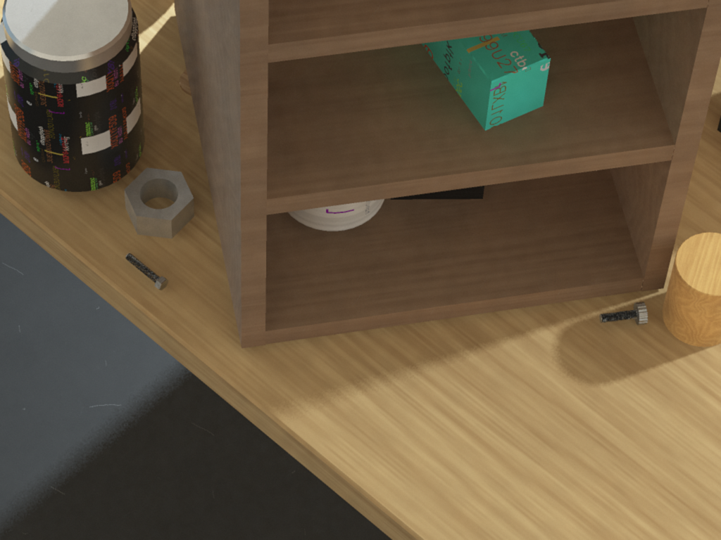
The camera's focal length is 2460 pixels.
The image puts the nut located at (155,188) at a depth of 1.57 m.
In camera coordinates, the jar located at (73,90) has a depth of 1.49 m.
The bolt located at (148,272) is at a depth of 1.54 m.
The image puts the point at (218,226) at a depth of 1.56 m.
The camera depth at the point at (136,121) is 1.55 m.
